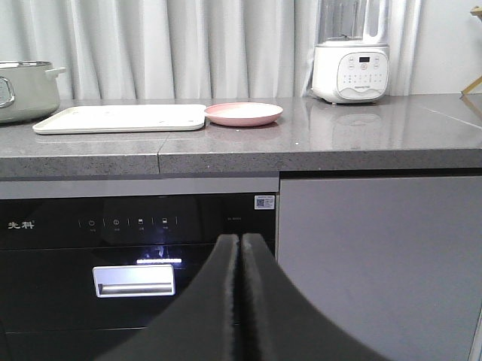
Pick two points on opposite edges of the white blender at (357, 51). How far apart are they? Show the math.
True size ≈ 20.3 cm
Edges: (315, 51), (388, 51)
Apparent size = 388 - 315 = 73 px
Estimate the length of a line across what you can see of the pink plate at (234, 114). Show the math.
True size ≈ 18.3 cm
Edges: (205, 114), (280, 114)
Apparent size = 280 - 205 = 75 px
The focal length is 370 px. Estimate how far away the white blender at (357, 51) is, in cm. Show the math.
Depth = focal length · true size / apparent size = 370 · 20.3 / 73 = 102.9 cm
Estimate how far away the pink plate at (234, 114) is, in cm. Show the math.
Depth = focal length · true size / apparent size = 370 · 18.3 / 75 = 90.3 cm
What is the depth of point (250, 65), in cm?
129.0
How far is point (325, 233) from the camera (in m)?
0.793
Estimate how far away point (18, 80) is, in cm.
87.6
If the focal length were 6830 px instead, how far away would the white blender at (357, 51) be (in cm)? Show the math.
Depth = focal length · true size / apparent size = 6830 · 20.3 / 73 = 1899.3 cm
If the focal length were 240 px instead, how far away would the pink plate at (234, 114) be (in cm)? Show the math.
Depth = focal length · true size / apparent size = 240 · 18.3 / 75 = 58.6 cm
